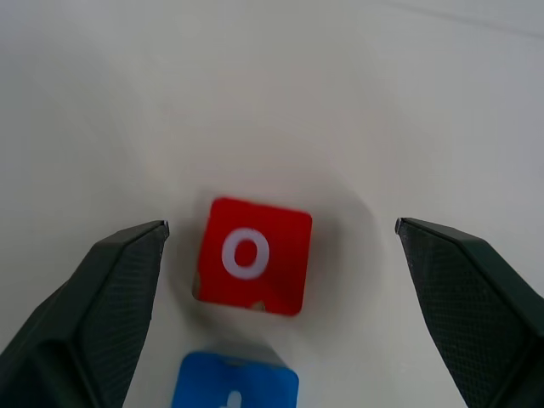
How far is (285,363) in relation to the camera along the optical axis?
0.326ft

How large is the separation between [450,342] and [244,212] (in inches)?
2.47

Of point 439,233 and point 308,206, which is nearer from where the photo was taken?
point 439,233

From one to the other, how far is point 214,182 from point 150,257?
0.127ft

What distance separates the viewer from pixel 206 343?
99 mm

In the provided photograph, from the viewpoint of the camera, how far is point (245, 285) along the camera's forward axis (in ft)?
0.318

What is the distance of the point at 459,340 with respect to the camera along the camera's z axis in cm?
7.0

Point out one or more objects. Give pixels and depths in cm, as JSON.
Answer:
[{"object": "blue block", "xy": [235, 383], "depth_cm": 9.1}]

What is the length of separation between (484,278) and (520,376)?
1.7cm

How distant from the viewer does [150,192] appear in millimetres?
113

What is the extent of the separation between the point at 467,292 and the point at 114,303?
0.233 feet

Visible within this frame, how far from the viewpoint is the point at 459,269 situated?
7.0cm

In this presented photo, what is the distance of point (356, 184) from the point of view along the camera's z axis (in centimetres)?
12.0

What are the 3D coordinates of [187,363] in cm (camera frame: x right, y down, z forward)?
(-2.2, 4.5, 9.3)

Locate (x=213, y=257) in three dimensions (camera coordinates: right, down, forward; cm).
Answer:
(-1.6, 1.6, 9.9)

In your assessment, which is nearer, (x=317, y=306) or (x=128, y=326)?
(x=128, y=326)

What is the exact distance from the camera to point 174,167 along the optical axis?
0.116 metres

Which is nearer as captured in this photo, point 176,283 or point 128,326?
point 128,326
